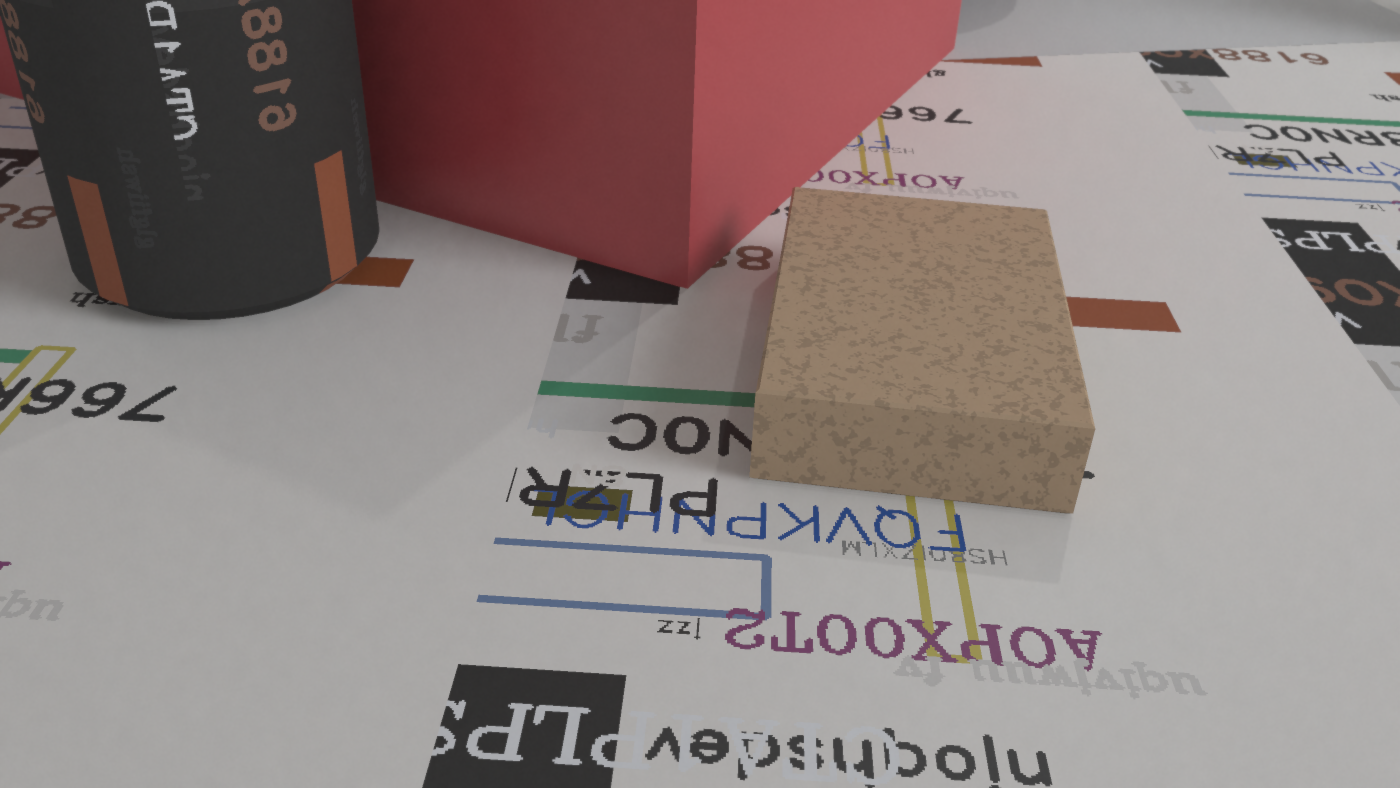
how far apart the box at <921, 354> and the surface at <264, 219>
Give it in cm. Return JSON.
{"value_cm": 17.5}

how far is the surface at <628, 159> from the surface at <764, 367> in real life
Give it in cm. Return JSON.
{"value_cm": 9.8}

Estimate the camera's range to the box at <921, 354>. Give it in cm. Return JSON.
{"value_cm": 29.3}

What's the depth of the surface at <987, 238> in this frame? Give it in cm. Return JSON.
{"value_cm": 34.5}

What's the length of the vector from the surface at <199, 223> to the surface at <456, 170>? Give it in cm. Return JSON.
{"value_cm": 8.9}

